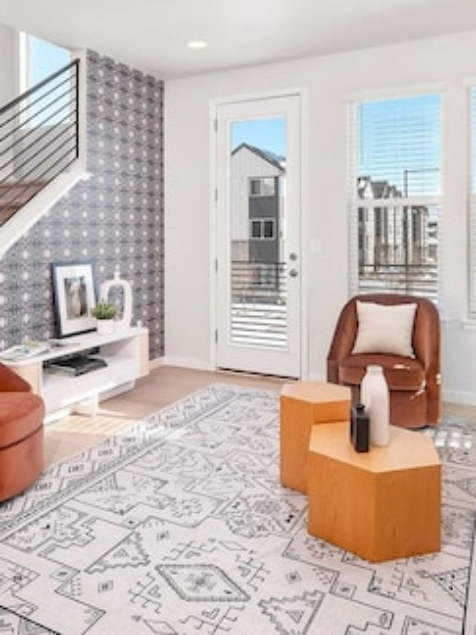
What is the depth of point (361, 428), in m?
2.307
